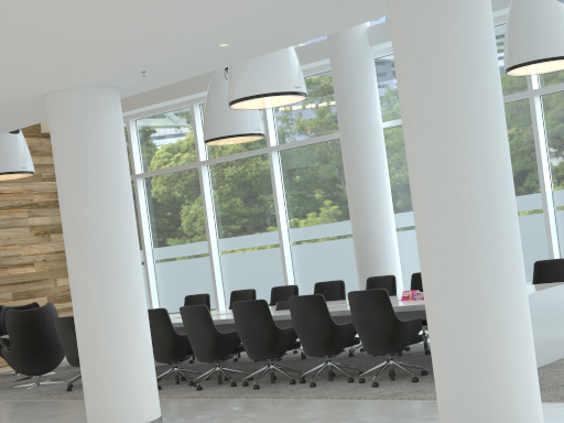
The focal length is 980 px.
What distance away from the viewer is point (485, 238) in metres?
5.96

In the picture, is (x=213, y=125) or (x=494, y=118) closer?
(x=494, y=118)

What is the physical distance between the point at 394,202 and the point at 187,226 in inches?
173

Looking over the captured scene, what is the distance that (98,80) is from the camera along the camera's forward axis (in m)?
8.49

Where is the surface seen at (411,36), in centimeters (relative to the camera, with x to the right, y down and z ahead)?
(81, -108, 611)

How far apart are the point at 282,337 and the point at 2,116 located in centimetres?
364

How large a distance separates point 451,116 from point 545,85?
7.87 metres

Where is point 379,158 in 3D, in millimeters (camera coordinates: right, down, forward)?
(1438, -783, 14399)

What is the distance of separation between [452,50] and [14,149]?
32.9 feet

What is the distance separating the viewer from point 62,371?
1524cm

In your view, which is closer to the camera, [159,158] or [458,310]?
[458,310]

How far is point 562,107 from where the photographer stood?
13.2 meters

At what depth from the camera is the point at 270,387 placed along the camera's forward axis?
10.5 meters

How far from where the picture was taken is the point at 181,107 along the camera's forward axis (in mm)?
17547

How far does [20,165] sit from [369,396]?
7.76 meters

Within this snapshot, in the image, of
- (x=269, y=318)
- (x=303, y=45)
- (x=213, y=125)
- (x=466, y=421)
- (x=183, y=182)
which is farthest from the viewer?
(x=183, y=182)

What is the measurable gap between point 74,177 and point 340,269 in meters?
7.75

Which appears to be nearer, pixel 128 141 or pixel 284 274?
pixel 284 274

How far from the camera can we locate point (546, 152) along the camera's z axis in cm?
1338

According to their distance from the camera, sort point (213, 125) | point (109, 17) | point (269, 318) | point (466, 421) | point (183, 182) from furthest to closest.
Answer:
point (183, 182) → point (213, 125) → point (269, 318) → point (109, 17) → point (466, 421)

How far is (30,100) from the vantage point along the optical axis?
29.6ft

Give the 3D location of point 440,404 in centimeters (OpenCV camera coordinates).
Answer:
(101, 124, 619)

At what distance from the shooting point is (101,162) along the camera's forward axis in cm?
864
